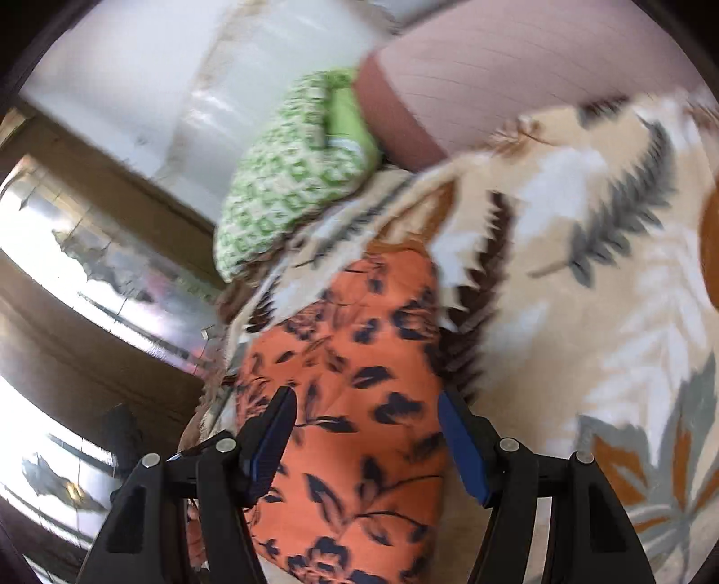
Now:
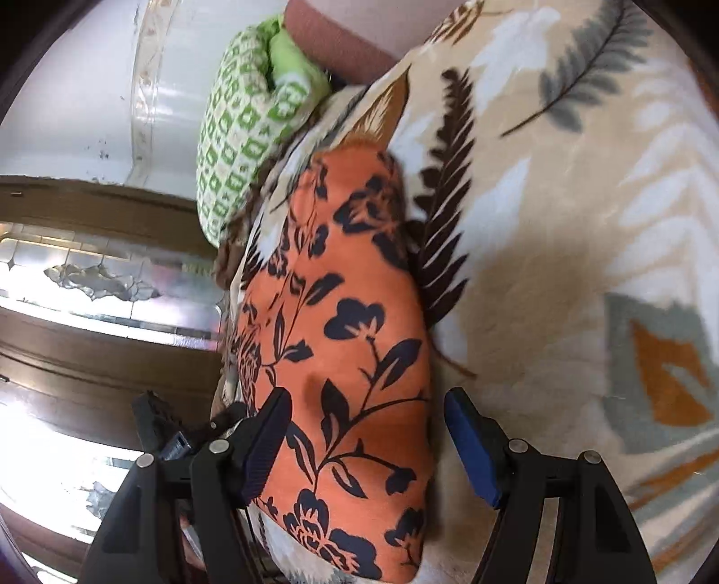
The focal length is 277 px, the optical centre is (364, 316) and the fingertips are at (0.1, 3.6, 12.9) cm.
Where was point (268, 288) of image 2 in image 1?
[283, 344]
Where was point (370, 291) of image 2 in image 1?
[417, 391]
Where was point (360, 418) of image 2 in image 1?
[395, 486]
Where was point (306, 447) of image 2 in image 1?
[336, 503]
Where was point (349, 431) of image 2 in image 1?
[384, 495]
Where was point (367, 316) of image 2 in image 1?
[411, 406]
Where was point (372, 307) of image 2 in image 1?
[416, 400]
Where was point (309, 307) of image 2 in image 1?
[356, 389]
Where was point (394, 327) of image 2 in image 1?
[429, 417]
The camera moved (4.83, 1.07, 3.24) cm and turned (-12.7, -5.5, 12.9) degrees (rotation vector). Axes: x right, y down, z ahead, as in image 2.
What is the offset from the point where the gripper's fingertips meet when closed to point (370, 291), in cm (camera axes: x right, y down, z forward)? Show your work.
In image 1: (417, 391)
Lens distortion: small
With the camera's turn undone = (417, 391) rotated by (12.7, 5.5, -12.9) degrees = (452, 313)
Parallax in x = 452 − 370 = 82 px
Pixels from centre = 452 − 364 = 88 px
Depth = (focal length × move right − pixels from centre × move ahead) ÷ parallax = (277 × 4.83 − 88 × 3.24) ÷ 82 = (1337.91 − 285.12) ÷ 82 = 1052.79 ÷ 82 = 12.8 cm
Right of the camera = (x − centre x) × depth ÷ focal length = (370 − 364) × 12.8 ÷ 277 = 0.3 cm
Down from the camera = (y − centre y) × depth ÷ focal length = (291 − 316) × 12.8 ÷ 277 = -1.2 cm
From the fingertips = (right, down, depth) − fingertips = (0.3, -1.2, 12.8) − (0.1, 3.6, 12.9) = (0.2, -4.8, -0.1) cm
Between the fingers? no
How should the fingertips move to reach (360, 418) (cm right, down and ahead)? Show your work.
In image 1: (395, 486)
Lens distortion: too large to triangulate
Depth ≈ 11.5 cm
Right of the camera ≈ -0.2 cm
Down from the camera ≈ 4.4 cm
From the fingertips = (right, down, depth) − fingertips = (-0.2, 4.4, 11.5) − (0.1, 3.6, 12.9) = (-0.3, 0.8, -1.4) cm
Between the fingers? yes
